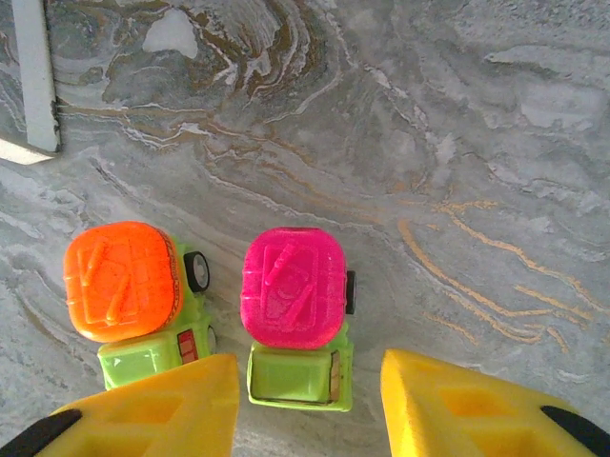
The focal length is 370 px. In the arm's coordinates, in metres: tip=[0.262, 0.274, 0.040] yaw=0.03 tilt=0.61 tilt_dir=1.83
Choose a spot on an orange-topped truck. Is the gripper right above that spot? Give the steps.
Orange-topped truck: at (123, 281)
Where the gripper would land: (310, 369)
Error right in the picture ≈ -0.042 m
Error up in the picture ≈ 0.023 m
Picture right, in the arm's axes = (cos(yaw), sin(yaw)) = (cos(0.03), sin(0.03)) = (1.000, 0.030)
Picture up, in the arm's axes = (-sin(yaw), cos(yaw)) = (-0.030, 1.000)
Move = error right × picture right + error up × picture up = -0.042 × (1.000, 0.030) + 0.023 × (-0.030, 1.000) = (-0.043, 0.022) m
New position = tip + move = (0.262, 0.274) + (-0.043, 0.022) = (0.219, 0.296) m
Length of the move = √((-0.043)² + 0.022²) = 0.048 m
Lined up (within 0.02 m)? 0.048 ≥ 0.02, so no
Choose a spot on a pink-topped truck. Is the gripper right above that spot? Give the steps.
Pink-topped truck: at (291, 291)
Where the gripper would land: (310, 369)
Error right in the picture ≈ -0.002 m
Error up in the picture ≈ 0.020 m
Picture right, in the arm's axes = (cos(yaw), sin(yaw)) = (cos(0.03), sin(0.03)) = (1.000, 0.030)
Picture up, in the arm's axes = (-sin(yaw), cos(yaw)) = (-0.030, 1.000)
Move = error right × picture right + error up × picture up = -0.002 × (1.000, 0.030) + 0.020 × (-0.030, 1.000) = (-0.003, 0.020) m
New position = tip + move = (0.262, 0.274) + (-0.003, 0.020) = (0.259, 0.294) m
Length of the move = √((-0.003)² + 0.020²) = 0.02022 m
Lined up (within 0.02 m)? 0.02022 ≥ 0.02, so no
